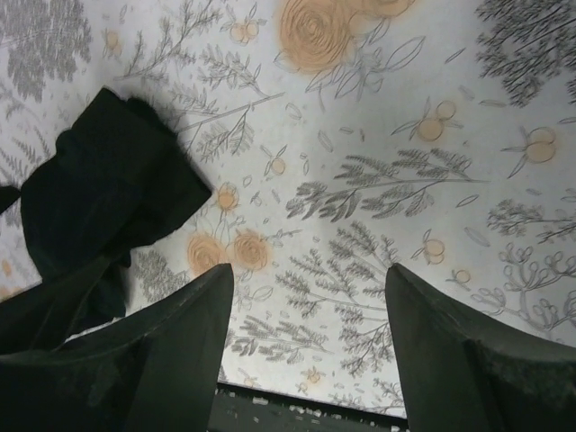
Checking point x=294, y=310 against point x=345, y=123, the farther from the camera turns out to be point x=294, y=310.
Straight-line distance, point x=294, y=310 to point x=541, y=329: 14.2 cm.
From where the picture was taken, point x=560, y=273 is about 17.0 cm away.
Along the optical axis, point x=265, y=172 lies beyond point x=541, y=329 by 5.7 cm.
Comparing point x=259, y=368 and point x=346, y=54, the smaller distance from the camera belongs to point x=346, y=54.
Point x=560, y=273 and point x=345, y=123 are 12.5 cm apart.
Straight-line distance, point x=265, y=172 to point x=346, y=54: 8.2 cm.
